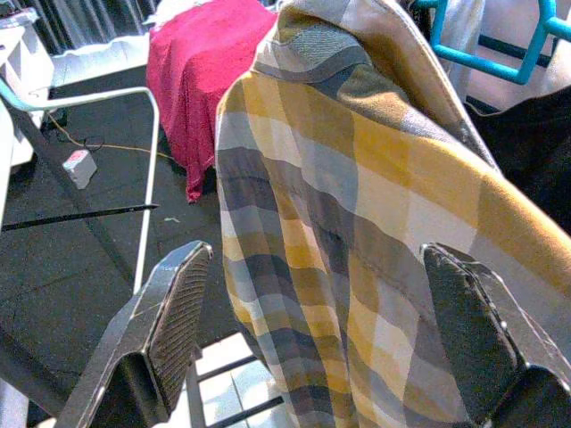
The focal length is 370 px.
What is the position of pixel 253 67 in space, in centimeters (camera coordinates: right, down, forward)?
(-2.5, -10.5, 26.2)

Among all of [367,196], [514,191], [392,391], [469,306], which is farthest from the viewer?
[392,391]

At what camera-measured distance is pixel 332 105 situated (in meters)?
0.177

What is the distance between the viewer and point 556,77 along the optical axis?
0.199 m

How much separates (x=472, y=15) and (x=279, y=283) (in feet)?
1.005

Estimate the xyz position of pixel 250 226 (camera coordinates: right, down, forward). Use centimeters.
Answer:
(-3.9, 1.5, 37.7)

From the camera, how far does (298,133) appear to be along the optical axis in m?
0.227

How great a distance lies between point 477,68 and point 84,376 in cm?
25.6

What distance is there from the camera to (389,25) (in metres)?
0.139

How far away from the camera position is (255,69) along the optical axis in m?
0.257

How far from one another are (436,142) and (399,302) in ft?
0.361

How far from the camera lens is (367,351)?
0.273 metres

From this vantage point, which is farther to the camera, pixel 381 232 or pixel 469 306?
pixel 381 232

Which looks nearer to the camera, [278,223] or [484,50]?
[484,50]

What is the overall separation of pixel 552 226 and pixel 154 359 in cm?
12.2

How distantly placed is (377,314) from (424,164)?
128mm

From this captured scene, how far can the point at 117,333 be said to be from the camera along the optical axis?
74 millimetres

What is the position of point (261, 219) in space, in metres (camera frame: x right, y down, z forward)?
(-0.026, 0.007, 0.363)

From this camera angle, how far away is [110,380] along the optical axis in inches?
2.58

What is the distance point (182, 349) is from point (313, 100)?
5.76 inches

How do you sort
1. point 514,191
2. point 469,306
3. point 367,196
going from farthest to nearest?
point 367,196
point 514,191
point 469,306

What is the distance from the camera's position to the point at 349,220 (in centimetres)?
21.4

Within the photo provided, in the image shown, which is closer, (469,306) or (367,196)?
(469,306)
